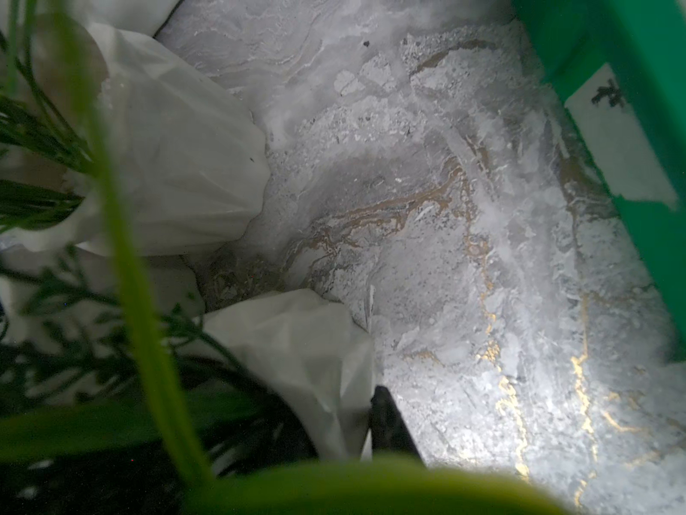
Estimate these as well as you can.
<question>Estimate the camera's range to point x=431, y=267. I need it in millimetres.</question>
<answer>Close to 137 mm.</answer>
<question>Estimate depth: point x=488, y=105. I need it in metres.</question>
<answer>It's roughly 0.127 m from the lens.</answer>
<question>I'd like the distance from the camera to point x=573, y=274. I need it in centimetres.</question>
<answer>Close to 12.0 cm.</answer>
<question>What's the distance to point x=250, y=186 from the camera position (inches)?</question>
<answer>Roughly 5.9 in from the viewpoint.</answer>
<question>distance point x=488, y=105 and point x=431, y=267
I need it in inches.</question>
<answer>Roughly 2.9 in in a straight line.</answer>
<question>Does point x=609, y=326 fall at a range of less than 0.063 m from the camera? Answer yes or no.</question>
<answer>No.</answer>
